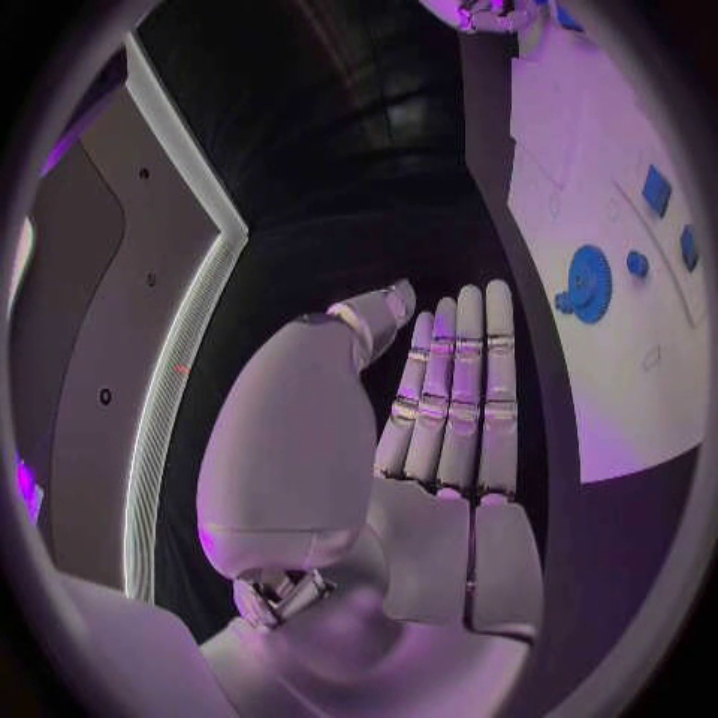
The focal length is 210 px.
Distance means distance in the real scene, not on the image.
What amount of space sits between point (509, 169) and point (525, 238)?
0.393 feet

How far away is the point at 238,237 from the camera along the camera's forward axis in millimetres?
1363

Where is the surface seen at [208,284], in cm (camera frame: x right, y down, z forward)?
(-111.6, -43.9, 119.5)

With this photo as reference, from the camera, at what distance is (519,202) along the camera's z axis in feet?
0.793

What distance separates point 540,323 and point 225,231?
189.9 centimetres

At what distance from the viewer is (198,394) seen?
99.2 cm

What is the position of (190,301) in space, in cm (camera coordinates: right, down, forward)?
(-119.7, -32.9, 110.1)

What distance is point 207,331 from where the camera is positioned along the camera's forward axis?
1169 mm

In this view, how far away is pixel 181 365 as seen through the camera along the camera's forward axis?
104.0 cm

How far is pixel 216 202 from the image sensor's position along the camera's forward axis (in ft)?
4.031

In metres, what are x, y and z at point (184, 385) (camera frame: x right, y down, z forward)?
(-1.183, 0.134, 1.048)

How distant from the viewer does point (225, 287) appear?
125.9 centimetres

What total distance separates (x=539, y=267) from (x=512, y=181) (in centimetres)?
14.8

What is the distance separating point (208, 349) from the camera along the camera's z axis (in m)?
1.085

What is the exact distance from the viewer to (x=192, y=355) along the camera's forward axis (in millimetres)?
1098
